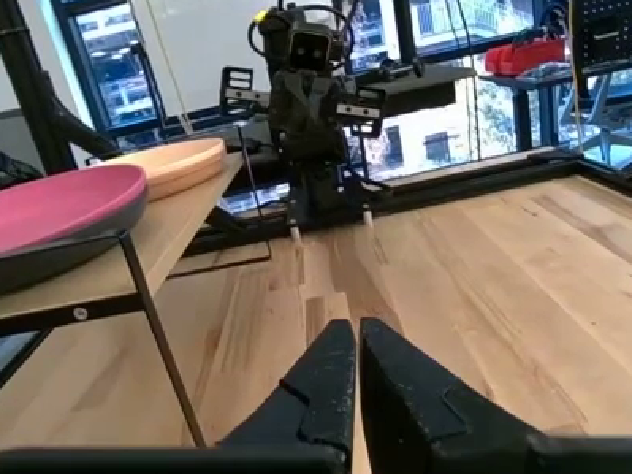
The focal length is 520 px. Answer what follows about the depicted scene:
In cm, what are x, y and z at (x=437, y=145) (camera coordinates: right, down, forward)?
(76.5, -57.5, 327.3)

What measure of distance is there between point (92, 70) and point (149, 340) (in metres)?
3.467

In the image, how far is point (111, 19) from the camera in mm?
3366

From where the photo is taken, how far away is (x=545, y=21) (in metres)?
2.875

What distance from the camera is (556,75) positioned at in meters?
2.380

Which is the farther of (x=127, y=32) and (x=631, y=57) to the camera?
(x=127, y=32)

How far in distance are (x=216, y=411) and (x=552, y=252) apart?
0.374 m

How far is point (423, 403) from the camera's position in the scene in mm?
68

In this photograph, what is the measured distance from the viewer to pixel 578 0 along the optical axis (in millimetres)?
2202

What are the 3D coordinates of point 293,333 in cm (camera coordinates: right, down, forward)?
(-2.1, 9.3, 49.2)

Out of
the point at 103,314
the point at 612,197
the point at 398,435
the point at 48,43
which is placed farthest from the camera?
the point at 48,43

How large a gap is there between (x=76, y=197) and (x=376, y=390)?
405mm

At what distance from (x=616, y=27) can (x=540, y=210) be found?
2082 millimetres

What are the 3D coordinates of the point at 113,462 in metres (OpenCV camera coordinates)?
(-0.014, 0.015, 0.034)

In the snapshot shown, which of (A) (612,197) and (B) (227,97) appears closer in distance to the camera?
(B) (227,97)

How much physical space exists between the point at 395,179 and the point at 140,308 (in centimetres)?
65.7

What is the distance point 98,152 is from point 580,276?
62.0cm

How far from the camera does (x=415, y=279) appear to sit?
0.549m

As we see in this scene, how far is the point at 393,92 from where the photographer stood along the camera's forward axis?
3.434 ft

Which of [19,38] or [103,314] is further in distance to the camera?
[19,38]

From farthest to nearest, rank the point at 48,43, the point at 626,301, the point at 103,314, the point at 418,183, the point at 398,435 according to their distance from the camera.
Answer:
the point at 48,43
the point at 418,183
the point at 626,301
the point at 103,314
the point at 398,435

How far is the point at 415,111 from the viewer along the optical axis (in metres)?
1.073

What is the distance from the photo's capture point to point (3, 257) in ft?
0.905
